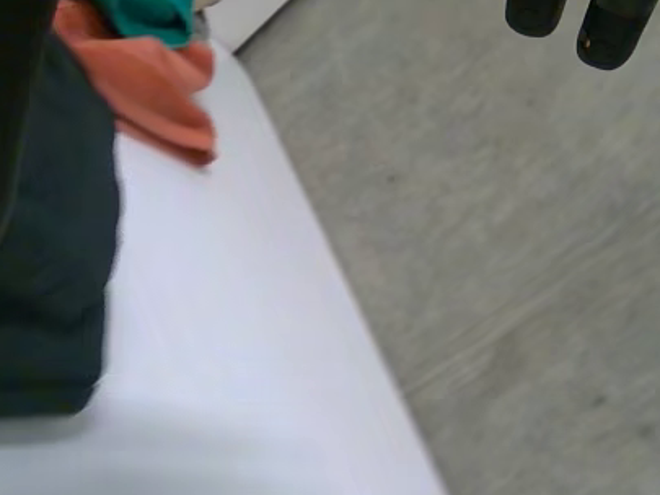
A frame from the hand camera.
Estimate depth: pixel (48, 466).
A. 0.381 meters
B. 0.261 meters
B
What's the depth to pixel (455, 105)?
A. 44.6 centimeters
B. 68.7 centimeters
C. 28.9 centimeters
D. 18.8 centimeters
B
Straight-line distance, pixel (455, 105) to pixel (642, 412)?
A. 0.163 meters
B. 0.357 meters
B
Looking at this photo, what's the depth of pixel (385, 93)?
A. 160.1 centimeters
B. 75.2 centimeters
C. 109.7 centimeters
B
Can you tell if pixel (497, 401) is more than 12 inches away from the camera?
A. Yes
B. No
A
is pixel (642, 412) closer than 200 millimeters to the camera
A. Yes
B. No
B
